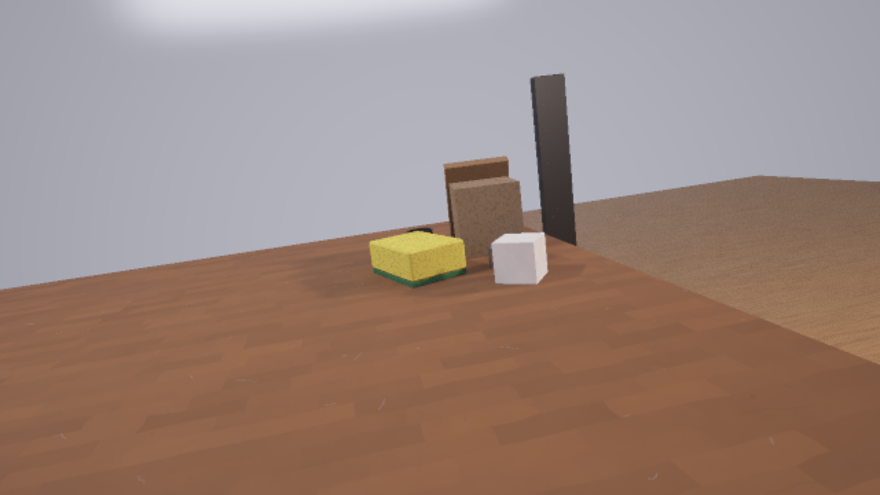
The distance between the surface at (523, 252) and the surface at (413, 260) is 4.4 inches.
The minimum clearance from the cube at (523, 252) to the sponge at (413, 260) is 1.8 inches.
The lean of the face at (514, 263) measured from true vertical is 0°.
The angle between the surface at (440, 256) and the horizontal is 90°.
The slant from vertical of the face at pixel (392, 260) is 0°.
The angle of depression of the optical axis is 12°.
